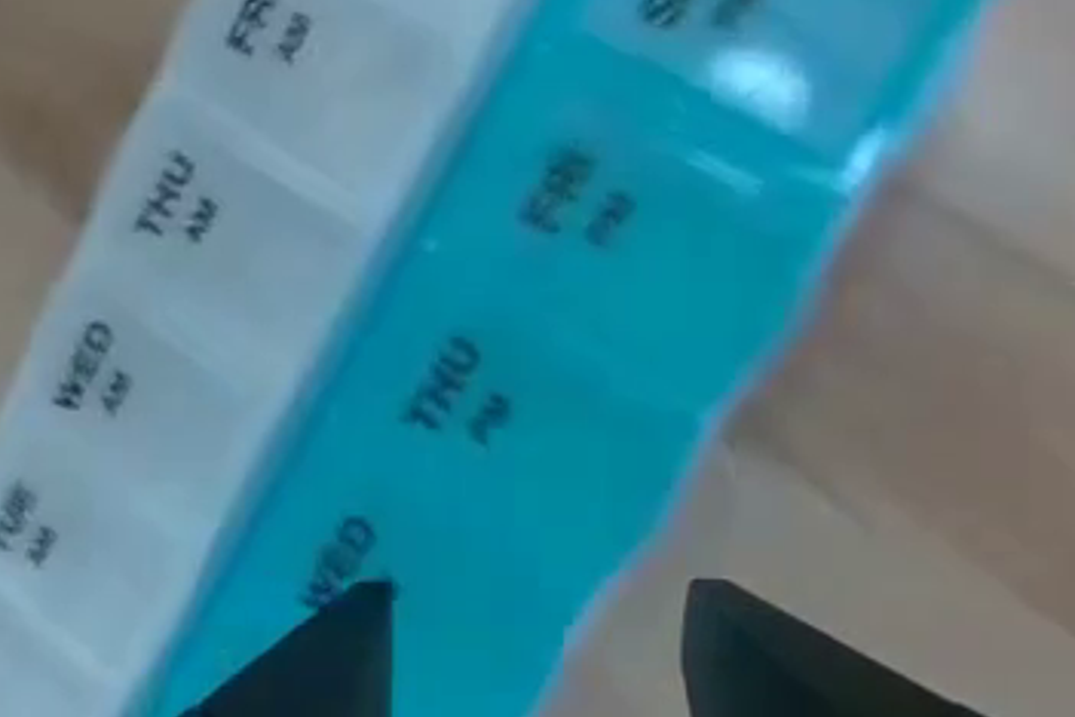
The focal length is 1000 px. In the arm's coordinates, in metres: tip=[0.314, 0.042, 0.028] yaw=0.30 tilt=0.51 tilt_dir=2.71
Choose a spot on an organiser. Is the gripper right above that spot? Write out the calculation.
Organiser: pixel (476, 473)
Where the gripper would land: (570, 596)
Gap right in the picture ≈ -0.011 m
Gap up in the picture ≈ 0.015 m
Picture right, in the arm's axes = (cos(yaw), sin(yaw)) = (cos(0.30), sin(0.30)) = (0.955, 0.296)
Picture up, in the arm's axes = (-sin(yaw), cos(yaw)) = (-0.296, 0.955)
Move = gap right × picture right + gap up × picture up = -0.011 × (0.955, 0.296) + 0.015 × (-0.296, 0.955) = (-0.015, 0.011) m
New position = tip + move = (0.314, 0.042) + (-0.015, 0.011) = (0.299, 0.053) m
Length of the move = √((-0.015)² + 0.011²) = 0.019 m
Lined up (within 0.02 m)? 0.019 < 0.02, so yes
